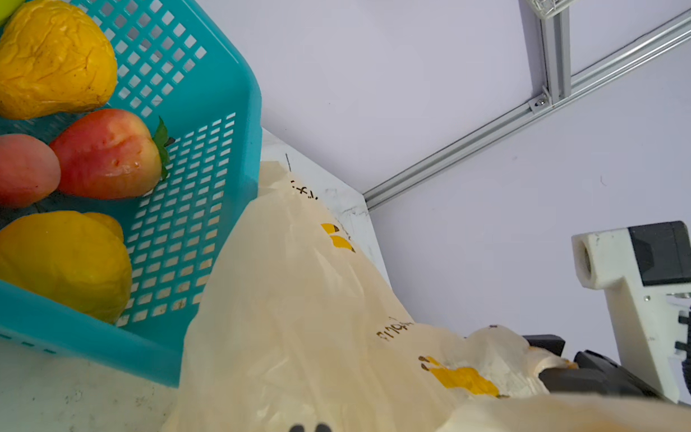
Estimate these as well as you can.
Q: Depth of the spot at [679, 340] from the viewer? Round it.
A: Around 0.22 m.
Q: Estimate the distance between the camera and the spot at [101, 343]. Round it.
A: It's roughly 0.13 m from the lens.
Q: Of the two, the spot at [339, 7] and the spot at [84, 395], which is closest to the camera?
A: Closer: the spot at [84, 395]
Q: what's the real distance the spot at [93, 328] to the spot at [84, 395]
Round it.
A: Best guess: 0.12 m.
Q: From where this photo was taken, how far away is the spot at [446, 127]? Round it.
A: Estimated at 0.72 m.
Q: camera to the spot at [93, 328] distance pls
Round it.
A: Roughly 0.13 m.
